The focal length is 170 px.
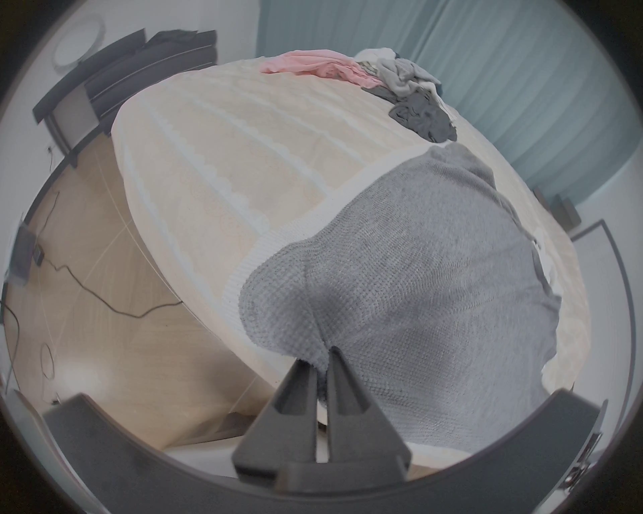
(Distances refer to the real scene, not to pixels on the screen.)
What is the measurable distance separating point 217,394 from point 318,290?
21.81 inches

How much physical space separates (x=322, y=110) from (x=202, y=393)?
765 millimetres

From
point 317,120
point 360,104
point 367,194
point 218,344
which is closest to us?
point 367,194

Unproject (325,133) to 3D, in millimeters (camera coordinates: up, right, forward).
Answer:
(174, 7, 212)

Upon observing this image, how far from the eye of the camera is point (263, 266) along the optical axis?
4.78 inches

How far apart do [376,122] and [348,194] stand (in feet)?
0.730

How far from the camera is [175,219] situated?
0.141 metres

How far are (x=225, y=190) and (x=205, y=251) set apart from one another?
6.1 centimetres

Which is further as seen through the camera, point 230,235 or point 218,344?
point 218,344

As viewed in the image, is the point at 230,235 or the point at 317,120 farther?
the point at 317,120

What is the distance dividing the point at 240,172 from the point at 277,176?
0.039 metres

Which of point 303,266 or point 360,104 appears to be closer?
point 303,266

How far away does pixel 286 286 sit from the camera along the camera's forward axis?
114 mm

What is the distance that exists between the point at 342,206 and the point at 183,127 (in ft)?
0.853

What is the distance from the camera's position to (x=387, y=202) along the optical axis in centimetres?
17.0

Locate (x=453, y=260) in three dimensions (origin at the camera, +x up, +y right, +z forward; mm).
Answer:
(-3, 138, 152)

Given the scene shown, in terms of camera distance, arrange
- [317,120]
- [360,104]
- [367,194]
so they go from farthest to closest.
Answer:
1. [360,104]
2. [317,120]
3. [367,194]

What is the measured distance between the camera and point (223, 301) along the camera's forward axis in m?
0.129

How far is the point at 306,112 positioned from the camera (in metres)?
0.229

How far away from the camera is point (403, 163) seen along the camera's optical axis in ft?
0.695

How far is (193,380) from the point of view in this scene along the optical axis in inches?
15.02

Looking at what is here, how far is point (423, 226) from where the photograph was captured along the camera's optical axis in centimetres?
16.3

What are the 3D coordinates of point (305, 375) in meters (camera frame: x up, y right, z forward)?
(-0.052, -0.006, 0.066)
